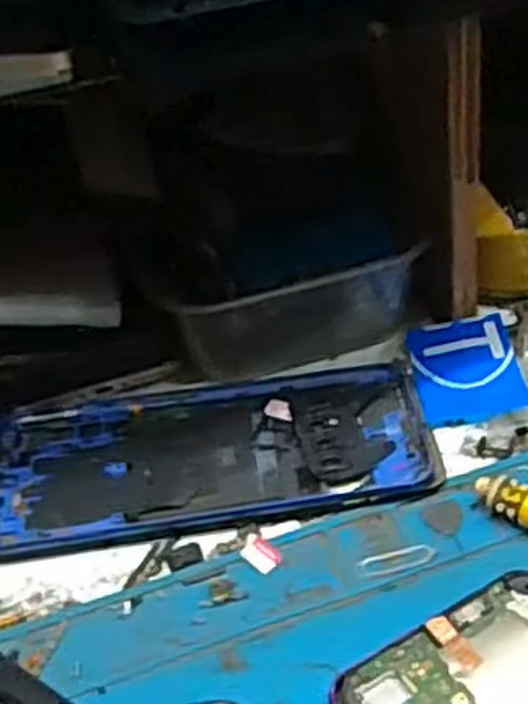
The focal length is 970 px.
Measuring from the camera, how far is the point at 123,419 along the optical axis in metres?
0.385

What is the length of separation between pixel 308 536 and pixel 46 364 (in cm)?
13.1

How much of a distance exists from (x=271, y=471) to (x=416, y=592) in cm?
7.4

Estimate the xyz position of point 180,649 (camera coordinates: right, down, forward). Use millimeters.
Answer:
(-25, 90, 294)

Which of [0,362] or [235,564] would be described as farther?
[0,362]

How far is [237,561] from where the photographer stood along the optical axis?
323 millimetres

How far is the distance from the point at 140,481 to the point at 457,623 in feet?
0.428

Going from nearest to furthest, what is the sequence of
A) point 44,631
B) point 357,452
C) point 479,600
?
point 479,600 → point 44,631 → point 357,452

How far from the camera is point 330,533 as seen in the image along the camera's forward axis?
12.86 inches

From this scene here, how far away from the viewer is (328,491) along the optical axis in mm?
341

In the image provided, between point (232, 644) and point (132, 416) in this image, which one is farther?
point (132, 416)

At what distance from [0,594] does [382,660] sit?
0.433 feet

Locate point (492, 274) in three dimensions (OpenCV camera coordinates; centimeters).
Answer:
(9.8, -3.3, 40.9)

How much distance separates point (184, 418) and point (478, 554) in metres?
0.129

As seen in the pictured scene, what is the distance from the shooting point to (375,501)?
33.5cm

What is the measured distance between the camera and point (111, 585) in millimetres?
323

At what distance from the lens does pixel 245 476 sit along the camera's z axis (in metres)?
0.353

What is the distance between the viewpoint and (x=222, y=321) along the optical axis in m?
0.396

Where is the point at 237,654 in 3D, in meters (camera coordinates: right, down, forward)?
(-0.008, 0.091, 0.292)

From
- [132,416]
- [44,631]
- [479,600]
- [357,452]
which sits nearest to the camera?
[479,600]

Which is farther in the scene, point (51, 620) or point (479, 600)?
point (51, 620)

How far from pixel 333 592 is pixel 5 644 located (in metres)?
0.103

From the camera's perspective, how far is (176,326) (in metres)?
0.388
